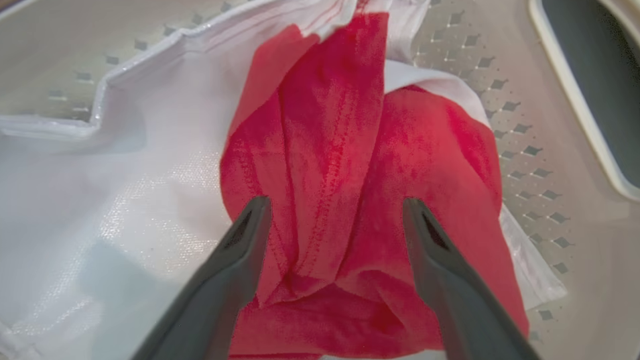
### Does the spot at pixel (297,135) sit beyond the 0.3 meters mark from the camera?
no

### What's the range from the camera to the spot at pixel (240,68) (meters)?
~0.159 meters

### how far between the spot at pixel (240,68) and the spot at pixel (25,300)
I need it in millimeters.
~147 millimeters

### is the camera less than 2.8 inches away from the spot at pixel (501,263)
no

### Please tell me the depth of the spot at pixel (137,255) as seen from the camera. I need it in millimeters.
~172 millimeters

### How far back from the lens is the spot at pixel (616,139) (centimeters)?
~12.2 centimeters

